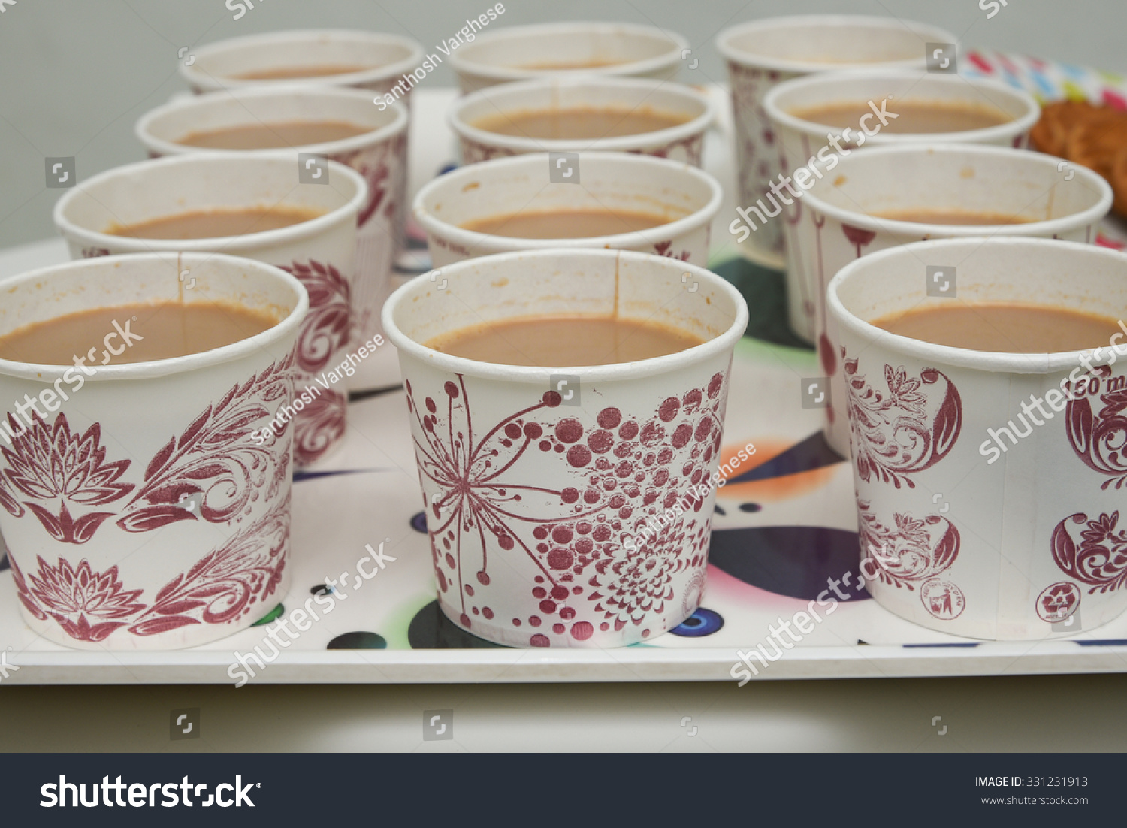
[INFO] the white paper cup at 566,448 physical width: 0.08m
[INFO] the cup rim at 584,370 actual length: 0.07m
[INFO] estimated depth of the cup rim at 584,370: 0.36m
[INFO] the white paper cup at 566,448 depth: 0.37m
